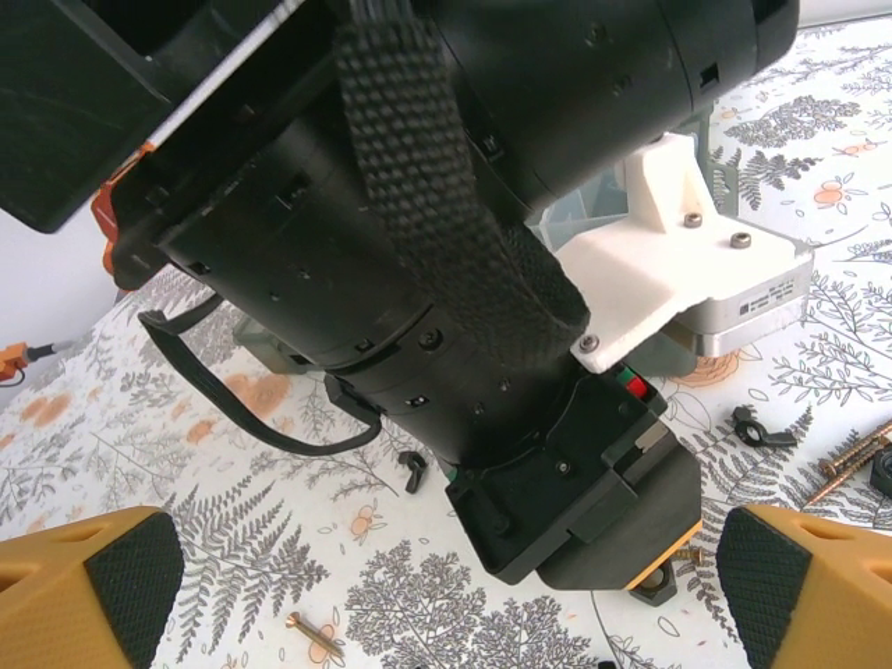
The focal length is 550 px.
How far are the pincers' tips from the thin screw at x=293, y=623 (meters)? No need to be exact. Leave out the unit.
Answer:
0.21
Measure the gap from the fingertips to the long brass screw at x=841, y=480. (in meters) No need to be exact. Leave out the unit.
Answer:
0.19
Do we move right or left to line up with the brass-coloured screw at x=698, y=560?
Answer:
right
In the approach direction, what's the distance between the fingertips and the brass-coloured screw at x=698, y=560 (meters)? No need to be exact. Leave out the unit.
Answer:
0.08
